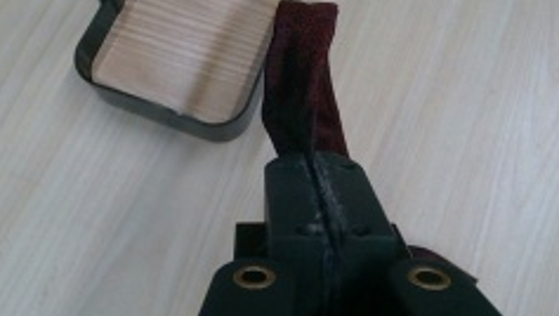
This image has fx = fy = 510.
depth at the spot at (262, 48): 29.5 cm
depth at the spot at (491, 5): 31.8 cm
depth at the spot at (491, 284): 27.2 cm
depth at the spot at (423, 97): 30.0 cm
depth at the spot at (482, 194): 28.5 cm
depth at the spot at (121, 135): 28.9 cm
